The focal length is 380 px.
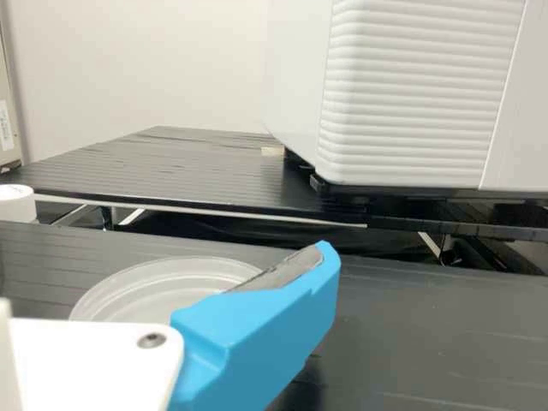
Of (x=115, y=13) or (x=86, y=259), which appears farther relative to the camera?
(x=115, y=13)

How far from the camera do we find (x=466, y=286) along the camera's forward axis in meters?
0.239

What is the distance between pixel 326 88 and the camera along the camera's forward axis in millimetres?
294

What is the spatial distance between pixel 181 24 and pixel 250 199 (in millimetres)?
619

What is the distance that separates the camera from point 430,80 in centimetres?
27.4

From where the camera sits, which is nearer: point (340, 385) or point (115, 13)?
point (340, 385)

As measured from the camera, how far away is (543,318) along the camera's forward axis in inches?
8.29

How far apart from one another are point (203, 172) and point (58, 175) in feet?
0.515

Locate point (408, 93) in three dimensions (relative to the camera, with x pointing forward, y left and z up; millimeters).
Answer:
(276, -96, 79)

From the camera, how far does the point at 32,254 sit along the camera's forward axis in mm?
250

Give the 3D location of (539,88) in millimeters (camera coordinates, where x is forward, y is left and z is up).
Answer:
(282, -194, 85)

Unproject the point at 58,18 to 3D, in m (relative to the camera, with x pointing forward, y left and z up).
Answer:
(0.850, 0.473, 0.410)

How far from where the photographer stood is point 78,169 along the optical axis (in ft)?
1.465

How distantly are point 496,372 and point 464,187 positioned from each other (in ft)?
0.568

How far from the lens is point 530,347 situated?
186 millimetres

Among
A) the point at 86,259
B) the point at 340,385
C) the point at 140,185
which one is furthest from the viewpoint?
the point at 140,185

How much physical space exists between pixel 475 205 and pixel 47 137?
946 millimetres

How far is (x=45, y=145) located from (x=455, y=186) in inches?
37.76

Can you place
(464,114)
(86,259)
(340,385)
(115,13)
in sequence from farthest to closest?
(115,13)
(464,114)
(86,259)
(340,385)

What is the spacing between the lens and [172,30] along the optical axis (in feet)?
2.762

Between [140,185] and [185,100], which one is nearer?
[140,185]

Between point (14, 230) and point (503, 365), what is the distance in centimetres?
31.9

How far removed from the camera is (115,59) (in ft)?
2.855
